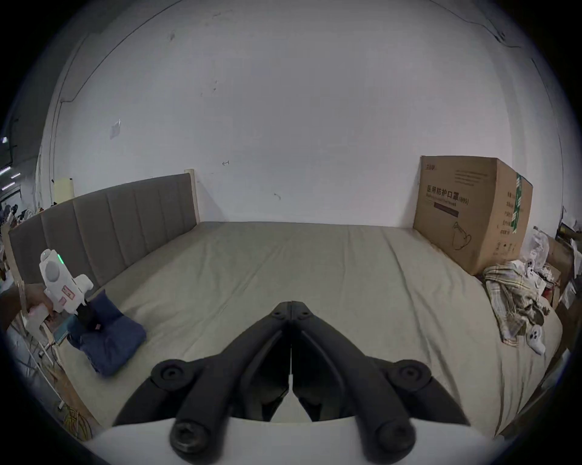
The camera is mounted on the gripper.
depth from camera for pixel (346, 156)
0.902 m.

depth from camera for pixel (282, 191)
1.013 m.

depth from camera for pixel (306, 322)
0.083 m.

